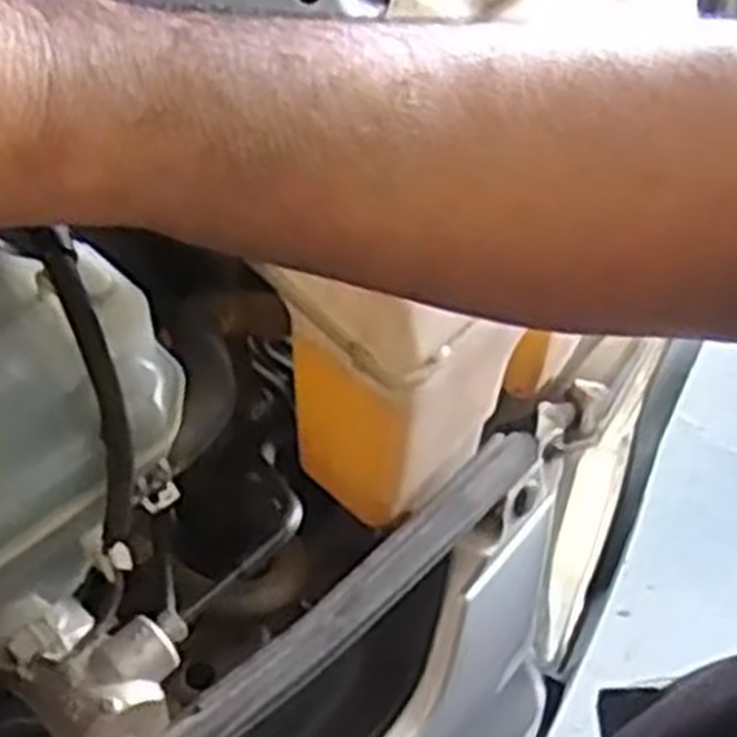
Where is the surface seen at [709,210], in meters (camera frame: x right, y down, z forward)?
(0.096, -0.044, 0.313)

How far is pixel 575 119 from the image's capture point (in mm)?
295

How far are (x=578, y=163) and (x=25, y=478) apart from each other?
0.561ft

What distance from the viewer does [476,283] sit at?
31.8 centimetres

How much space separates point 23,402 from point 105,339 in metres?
0.03

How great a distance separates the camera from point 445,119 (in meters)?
0.28

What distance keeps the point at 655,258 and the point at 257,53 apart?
13.0 centimetres

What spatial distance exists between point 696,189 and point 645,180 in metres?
0.02

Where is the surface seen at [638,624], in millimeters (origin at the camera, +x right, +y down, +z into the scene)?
(414, 394, 1660)

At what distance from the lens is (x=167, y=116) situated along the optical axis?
252 millimetres

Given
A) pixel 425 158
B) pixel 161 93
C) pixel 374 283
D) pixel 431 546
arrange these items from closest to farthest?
1. pixel 161 93
2. pixel 425 158
3. pixel 374 283
4. pixel 431 546

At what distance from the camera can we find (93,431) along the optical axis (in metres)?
0.30

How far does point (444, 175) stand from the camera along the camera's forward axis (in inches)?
11.23

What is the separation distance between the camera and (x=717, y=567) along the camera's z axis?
5.682ft

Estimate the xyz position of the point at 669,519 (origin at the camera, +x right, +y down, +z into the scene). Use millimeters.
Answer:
(469, 237, 1697)

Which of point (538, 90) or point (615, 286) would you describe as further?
point (615, 286)

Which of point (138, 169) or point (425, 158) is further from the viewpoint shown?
point (425, 158)

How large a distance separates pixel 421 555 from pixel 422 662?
8.8 cm

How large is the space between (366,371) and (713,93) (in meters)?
0.15

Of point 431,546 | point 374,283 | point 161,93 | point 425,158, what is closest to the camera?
point 161,93

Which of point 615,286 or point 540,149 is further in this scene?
point 615,286

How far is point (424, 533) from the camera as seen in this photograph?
0.47 m

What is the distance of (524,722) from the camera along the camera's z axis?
0.70 meters
